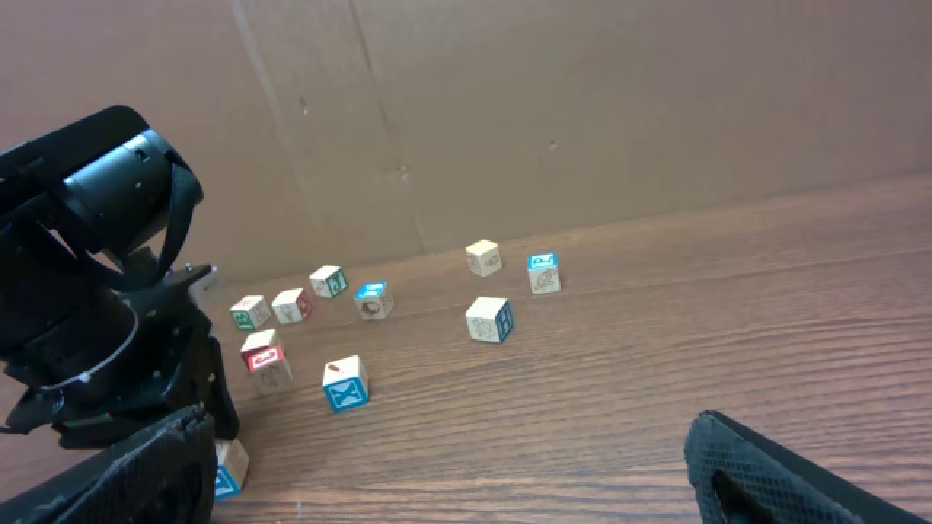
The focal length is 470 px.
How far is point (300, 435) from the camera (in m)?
0.383
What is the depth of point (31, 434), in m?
0.477
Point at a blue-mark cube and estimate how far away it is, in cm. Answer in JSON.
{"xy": [344, 371], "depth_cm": 39.7}
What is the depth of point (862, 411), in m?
0.285
